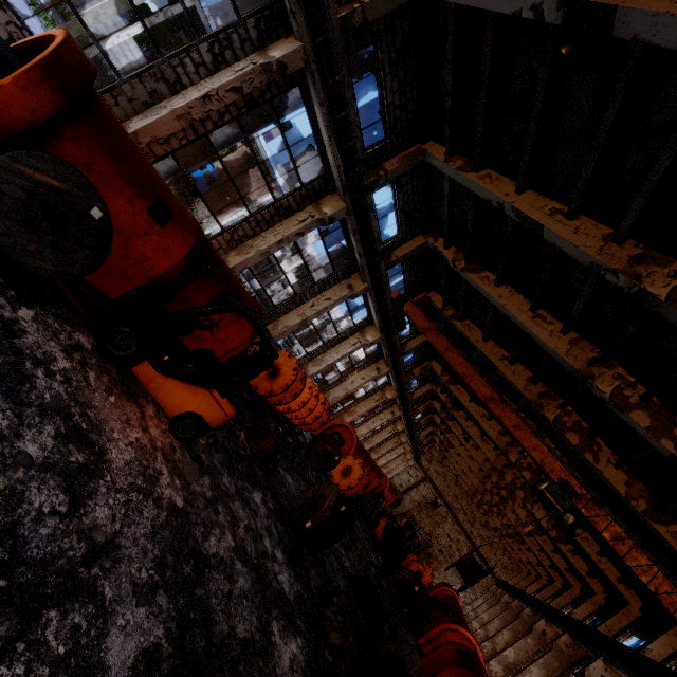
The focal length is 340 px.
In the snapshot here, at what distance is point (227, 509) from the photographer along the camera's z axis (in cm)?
634

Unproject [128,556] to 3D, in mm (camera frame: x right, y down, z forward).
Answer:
(-2377, 2473, 3832)

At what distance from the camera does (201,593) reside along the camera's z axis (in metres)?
4.55

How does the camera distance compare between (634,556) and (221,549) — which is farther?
(634,556)

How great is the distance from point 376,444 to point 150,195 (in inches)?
1261

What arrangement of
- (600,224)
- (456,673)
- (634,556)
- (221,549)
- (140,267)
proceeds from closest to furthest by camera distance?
1. (221,549)
2. (140,267)
3. (600,224)
4. (456,673)
5. (634,556)

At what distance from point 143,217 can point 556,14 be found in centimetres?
853

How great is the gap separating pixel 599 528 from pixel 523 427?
156 inches

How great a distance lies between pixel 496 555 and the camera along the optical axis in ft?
136

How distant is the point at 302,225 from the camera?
1187cm

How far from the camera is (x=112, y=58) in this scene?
38469mm

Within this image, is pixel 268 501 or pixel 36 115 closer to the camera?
pixel 36 115

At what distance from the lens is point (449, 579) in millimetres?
41562

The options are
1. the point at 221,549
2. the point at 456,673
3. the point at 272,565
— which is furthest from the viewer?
the point at 456,673

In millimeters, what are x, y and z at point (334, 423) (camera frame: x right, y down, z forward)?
(-231, 5314, 21125)

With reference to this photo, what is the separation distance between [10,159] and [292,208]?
349 inches

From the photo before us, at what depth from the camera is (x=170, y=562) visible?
14.3 feet

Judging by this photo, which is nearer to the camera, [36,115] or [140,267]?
[36,115]

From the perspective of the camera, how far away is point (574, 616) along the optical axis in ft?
69.6

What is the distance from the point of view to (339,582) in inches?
389

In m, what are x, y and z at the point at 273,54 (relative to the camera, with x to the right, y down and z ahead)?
(-1.57, -6.86, 8.17)

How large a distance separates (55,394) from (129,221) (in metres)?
3.18

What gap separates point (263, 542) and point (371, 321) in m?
14.0
